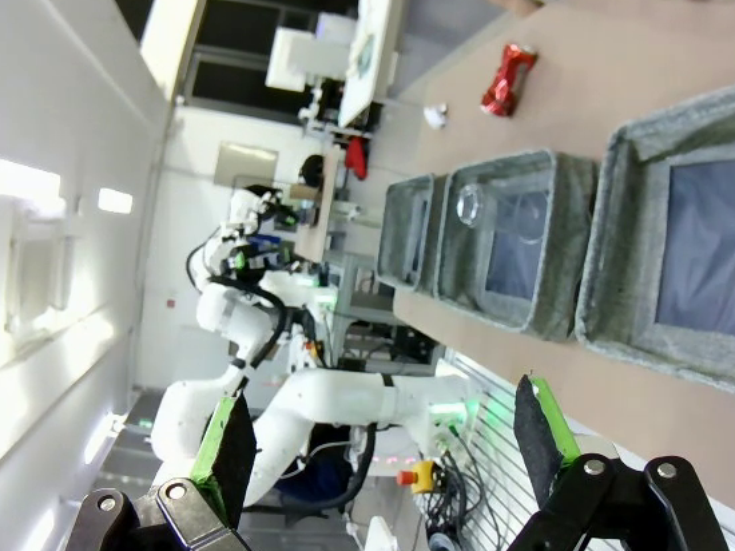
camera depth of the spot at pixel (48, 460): 2958 millimetres
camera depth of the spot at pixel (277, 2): 4849 millimetres
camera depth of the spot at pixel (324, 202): 2650 millimetres
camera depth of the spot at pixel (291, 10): 4925 millimetres
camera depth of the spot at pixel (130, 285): 5386 millimetres
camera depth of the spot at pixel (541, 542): 83 millimetres
